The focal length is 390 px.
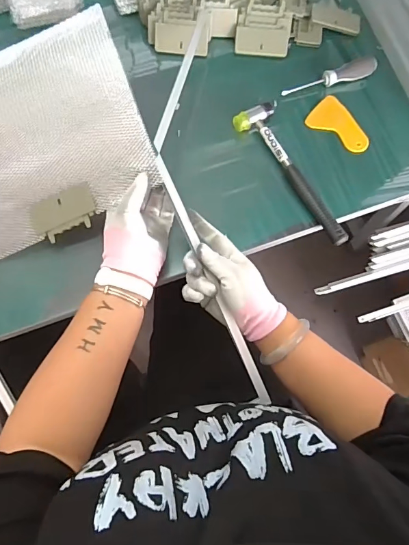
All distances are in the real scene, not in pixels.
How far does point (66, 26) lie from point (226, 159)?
73.0 centimetres

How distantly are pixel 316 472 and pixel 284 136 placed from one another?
34.59 inches

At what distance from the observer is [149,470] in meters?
0.291

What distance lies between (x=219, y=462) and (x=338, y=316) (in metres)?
0.989

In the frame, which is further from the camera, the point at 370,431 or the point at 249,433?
the point at 370,431

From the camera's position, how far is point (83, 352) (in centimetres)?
41.0

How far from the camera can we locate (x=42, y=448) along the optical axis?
1.198ft

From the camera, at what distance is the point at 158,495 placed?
271 mm

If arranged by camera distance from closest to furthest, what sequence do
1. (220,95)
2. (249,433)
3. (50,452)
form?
1. (249,433)
2. (50,452)
3. (220,95)

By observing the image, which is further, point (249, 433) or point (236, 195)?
point (236, 195)

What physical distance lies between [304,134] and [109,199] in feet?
2.029

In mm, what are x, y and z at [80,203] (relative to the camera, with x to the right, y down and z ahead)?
(-157, -87, 496)

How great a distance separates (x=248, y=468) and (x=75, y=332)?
0.751 feet

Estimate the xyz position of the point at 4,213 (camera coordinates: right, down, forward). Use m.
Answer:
(-0.266, -0.079, 0.521)

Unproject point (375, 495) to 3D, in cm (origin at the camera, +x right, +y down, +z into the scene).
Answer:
(11.1, 14.4, 25.3)

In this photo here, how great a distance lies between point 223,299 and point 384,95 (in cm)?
49.8

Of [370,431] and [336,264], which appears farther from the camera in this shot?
[336,264]

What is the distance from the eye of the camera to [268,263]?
1.149 m

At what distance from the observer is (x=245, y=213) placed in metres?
1.293

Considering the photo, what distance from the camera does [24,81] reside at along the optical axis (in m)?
0.563

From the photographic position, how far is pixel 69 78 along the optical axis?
21.46 inches

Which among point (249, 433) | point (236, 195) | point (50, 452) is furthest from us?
point (236, 195)

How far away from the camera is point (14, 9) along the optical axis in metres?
0.606
